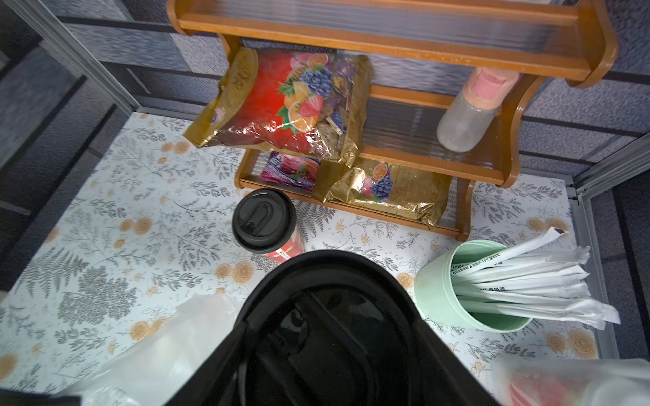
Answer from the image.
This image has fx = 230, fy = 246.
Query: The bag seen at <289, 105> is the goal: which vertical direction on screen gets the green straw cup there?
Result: Up
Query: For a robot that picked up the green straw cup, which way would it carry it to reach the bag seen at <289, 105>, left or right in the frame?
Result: Left
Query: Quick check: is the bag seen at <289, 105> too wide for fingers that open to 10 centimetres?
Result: Yes
